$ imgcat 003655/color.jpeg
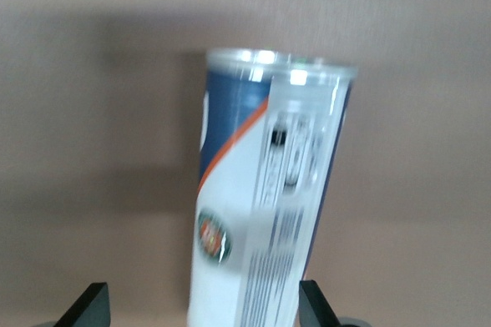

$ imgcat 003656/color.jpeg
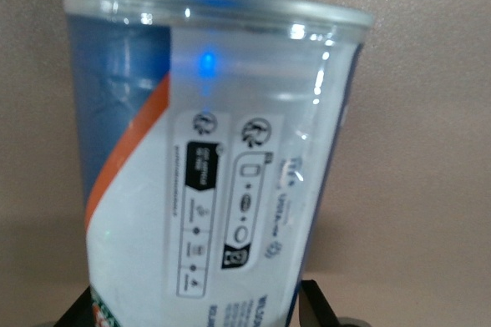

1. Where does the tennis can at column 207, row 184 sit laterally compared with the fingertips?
Right by 6 millimeters
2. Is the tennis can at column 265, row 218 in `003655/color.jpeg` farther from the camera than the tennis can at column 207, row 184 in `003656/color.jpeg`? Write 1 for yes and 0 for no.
1
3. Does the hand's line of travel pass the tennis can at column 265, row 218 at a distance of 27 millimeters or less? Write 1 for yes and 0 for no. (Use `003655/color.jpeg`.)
0
